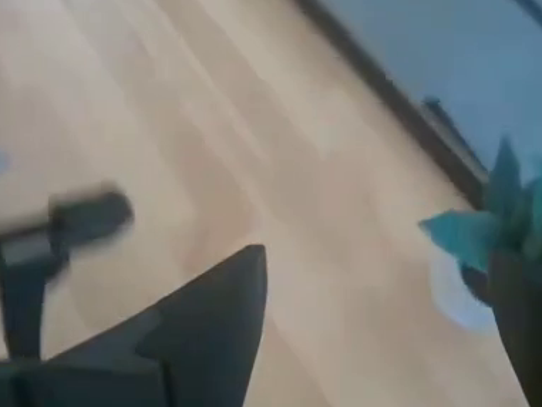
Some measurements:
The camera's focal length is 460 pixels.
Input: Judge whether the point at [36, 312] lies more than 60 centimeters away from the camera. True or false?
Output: False.
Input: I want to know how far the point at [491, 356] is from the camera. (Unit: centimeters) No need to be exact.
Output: 42 centimeters.
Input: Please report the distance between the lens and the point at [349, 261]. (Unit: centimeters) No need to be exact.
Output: 46 centimeters.
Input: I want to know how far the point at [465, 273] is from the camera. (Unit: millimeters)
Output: 377 millimeters.
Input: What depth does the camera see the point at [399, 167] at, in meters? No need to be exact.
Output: 0.50 meters.
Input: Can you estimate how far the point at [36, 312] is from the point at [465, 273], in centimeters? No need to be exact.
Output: 31 centimeters.
